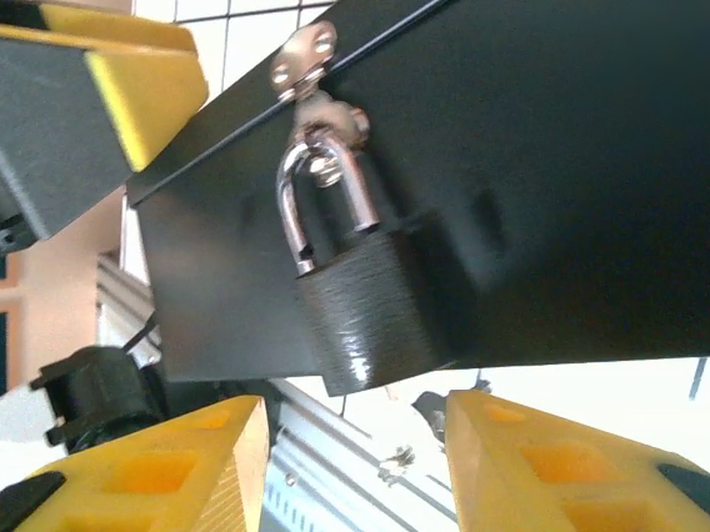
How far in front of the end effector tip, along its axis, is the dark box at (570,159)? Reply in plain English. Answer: Along where the gripper points, the separation between its tips and the dark box at (570,159) is 1.0 cm.
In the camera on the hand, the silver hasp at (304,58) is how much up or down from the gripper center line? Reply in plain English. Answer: From the hand camera's perspective, the silver hasp at (304,58) is offset from the gripper centerline by 5.8 cm up.
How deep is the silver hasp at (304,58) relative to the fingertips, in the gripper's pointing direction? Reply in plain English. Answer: Along the gripper's pointing direction, the silver hasp at (304,58) lies ahead of the fingertips by 5.4 cm.
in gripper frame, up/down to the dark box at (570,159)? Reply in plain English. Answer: In the gripper frame, the vertical correction needed to align with the dark box at (570,159) is 4.8 cm up.
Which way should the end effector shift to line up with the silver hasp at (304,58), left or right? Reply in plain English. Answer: The lateral correction needed for the silver hasp at (304,58) is to the left.
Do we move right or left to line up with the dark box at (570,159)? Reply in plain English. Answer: Aligning the TCP with the dark box at (570,159) requires a shift to the right.
